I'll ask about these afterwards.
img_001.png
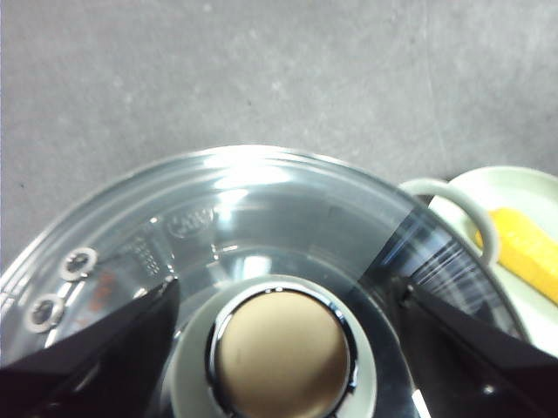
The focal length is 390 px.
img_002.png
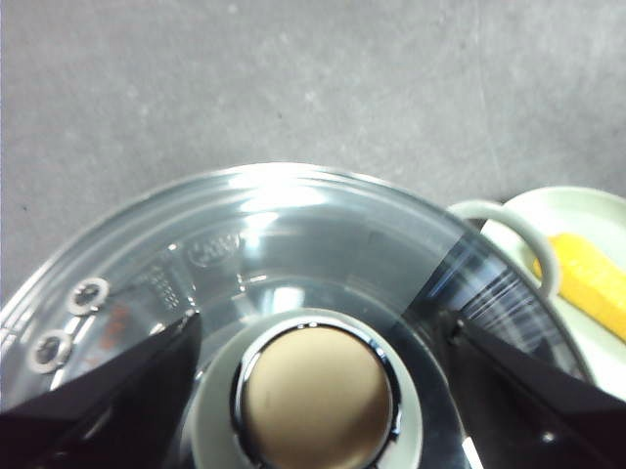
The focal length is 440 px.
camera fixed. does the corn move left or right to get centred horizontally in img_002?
left
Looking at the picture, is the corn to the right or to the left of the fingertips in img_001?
right
